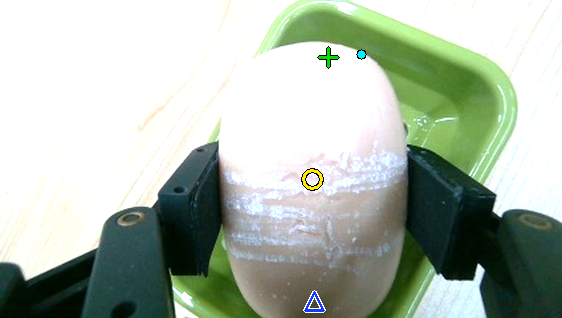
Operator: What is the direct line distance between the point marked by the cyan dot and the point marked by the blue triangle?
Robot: The point marked by the cyan dot and the point marked by the blue triangle are 3 inches apart.
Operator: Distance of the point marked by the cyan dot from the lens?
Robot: From where the picture was taken, the point marked by the cyan dot is about 3 inches away.
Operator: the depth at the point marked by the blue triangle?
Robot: The camera sees the point marked by the blue triangle at a depth of 3 inches.
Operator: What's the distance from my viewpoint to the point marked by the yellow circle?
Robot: From the lens, the point marked by the yellow circle is about 3 inches away.
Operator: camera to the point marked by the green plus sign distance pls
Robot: From the look of it, the point marked by the green plus sign is 3 inches from the camera.
